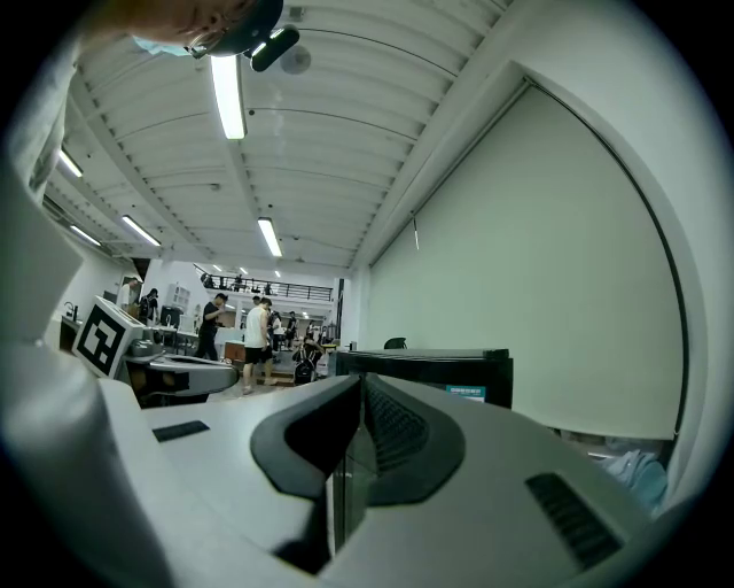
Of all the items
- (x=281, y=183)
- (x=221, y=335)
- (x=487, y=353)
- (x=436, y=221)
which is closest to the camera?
(x=487, y=353)

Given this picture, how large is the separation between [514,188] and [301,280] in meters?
5.103

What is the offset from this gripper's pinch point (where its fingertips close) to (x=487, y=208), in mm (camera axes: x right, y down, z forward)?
(852, -629, 873)

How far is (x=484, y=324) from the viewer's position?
0.975 m

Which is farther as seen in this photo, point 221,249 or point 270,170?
point 221,249

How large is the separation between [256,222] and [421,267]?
260.5 cm

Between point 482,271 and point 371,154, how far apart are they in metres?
1.619

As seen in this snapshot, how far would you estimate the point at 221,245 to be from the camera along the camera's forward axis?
128.64 inches

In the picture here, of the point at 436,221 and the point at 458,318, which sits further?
the point at 436,221

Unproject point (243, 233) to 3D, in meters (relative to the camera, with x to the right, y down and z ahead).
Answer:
(-2.452, -1.169, 2.955)

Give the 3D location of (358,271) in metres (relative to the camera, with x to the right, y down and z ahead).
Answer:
(-0.160, -0.441, 3.732)

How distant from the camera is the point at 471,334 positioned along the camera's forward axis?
1.065 metres

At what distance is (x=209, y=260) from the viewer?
3627mm

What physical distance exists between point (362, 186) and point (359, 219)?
68.6 centimetres

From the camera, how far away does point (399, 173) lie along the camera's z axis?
1.779 m

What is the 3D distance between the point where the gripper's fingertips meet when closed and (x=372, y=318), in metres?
3.089

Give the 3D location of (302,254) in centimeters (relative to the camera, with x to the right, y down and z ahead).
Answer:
(-146.8, -86.6, 380.9)

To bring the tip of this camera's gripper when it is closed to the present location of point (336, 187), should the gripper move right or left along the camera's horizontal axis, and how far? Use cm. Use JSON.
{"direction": "left", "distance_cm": 37.3}

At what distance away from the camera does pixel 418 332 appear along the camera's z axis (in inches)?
67.55

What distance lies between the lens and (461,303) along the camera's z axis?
1.192m

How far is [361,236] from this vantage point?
3.116 metres

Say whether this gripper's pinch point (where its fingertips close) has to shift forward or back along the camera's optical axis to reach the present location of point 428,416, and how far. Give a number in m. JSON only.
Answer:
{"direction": "back", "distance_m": 0.045}

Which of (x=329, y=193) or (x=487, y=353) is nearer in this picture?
(x=487, y=353)

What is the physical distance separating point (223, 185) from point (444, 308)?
10.258ft

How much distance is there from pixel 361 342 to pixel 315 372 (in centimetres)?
102.7

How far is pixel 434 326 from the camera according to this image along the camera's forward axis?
148.0 cm

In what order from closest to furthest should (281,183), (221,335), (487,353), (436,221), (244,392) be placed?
(487,353) → (436,221) → (281,183) → (244,392) → (221,335)
